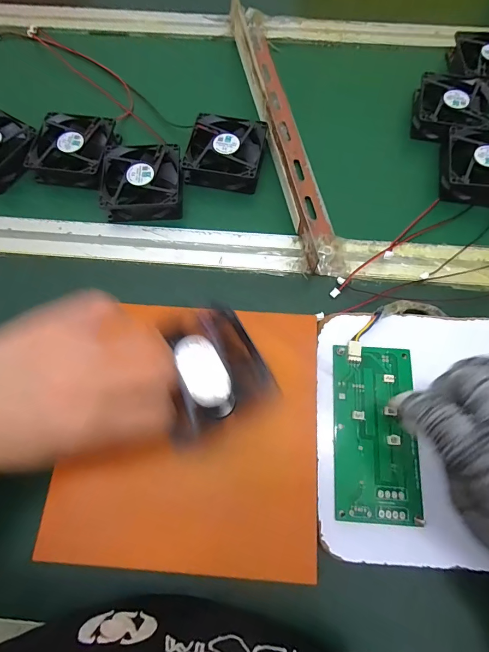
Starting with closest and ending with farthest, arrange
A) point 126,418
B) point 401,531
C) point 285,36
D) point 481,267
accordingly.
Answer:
point 126,418
point 401,531
point 481,267
point 285,36

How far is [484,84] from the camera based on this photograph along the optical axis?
41.0 cm

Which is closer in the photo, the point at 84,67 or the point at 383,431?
the point at 383,431

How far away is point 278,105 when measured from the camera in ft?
1.395

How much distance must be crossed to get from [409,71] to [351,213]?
188 mm

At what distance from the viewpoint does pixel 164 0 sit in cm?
79.0

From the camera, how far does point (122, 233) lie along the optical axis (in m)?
0.366

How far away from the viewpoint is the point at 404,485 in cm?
26.9

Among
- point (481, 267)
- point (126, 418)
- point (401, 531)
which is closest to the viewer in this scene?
point (126, 418)

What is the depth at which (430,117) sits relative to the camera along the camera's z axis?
39.2 cm

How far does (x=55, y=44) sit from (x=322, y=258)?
0.455 m

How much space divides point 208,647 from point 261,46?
0.605 meters

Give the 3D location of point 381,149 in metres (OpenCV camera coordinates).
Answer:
(0.197, -0.253, 0.508)

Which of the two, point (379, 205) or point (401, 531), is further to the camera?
point (379, 205)

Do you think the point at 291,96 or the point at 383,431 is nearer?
the point at 383,431

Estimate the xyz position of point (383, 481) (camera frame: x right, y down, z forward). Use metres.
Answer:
(0.106, 0.119, 0.270)

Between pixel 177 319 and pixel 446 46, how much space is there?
501 millimetres

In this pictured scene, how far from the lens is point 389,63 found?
0.469m

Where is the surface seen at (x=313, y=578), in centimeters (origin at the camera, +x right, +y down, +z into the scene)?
(4.8, 17.6, 24.7)

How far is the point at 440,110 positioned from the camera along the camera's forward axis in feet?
1.300

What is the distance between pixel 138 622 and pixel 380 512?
179 mm

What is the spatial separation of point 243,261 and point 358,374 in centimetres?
15.5

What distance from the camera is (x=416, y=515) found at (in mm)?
264
